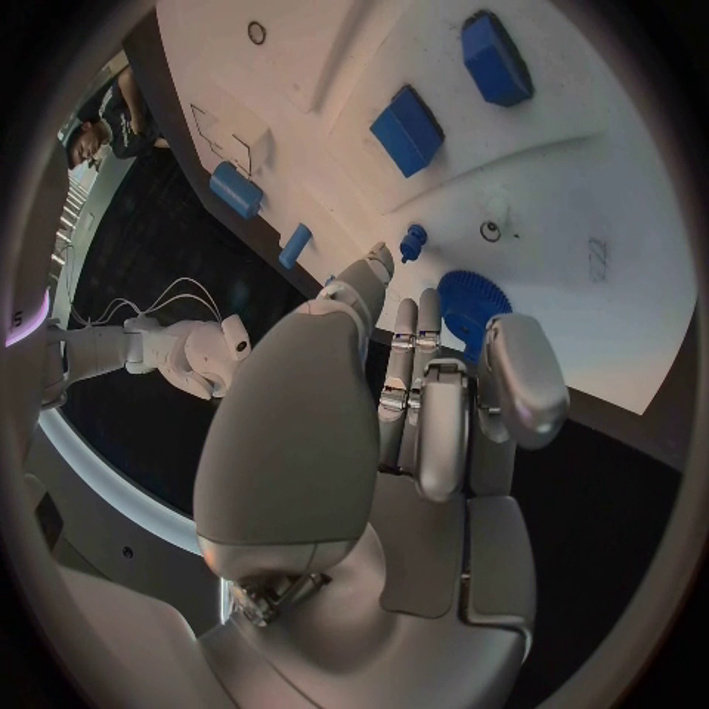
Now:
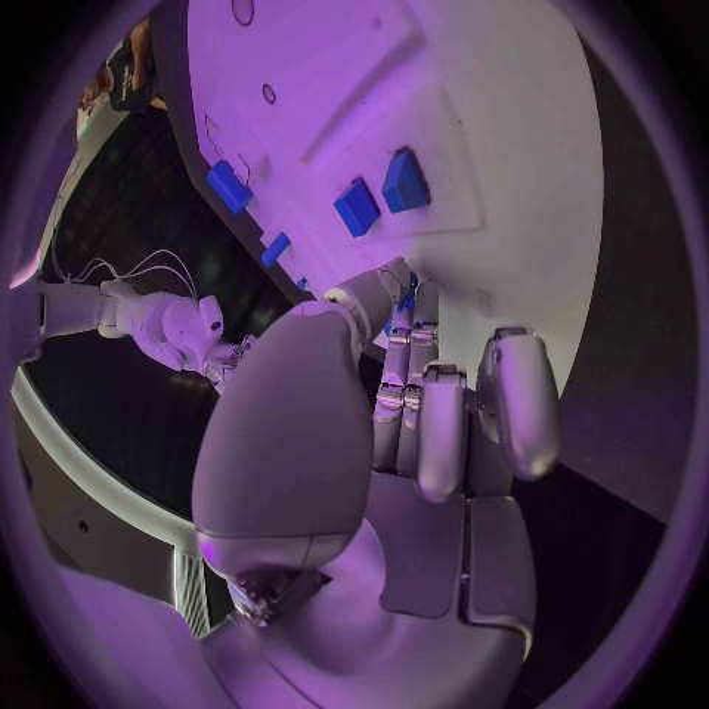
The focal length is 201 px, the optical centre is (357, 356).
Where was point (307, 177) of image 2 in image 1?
[323, 133]
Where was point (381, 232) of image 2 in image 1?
[444, 170]
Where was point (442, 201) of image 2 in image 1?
[551, 91]
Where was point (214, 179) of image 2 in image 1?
[217, 184]
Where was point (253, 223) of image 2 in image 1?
[269, 228]
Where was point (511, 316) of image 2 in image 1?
[629, 274]
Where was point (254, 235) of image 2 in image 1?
[273, 242]
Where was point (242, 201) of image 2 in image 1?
[252, 202]
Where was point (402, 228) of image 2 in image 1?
[481, 152]
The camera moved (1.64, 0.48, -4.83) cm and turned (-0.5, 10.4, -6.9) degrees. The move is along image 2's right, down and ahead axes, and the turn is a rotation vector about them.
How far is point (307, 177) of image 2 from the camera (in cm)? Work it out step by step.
In image 1: (323, 133)
Lens distortion: too large to triangulate
Depth by eye: about 13.3 cm
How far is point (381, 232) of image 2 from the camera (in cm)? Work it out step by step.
In image 1: (444, 170)
Lens distortion: too large to triangulate
Depth by eye: about 12.0 cm
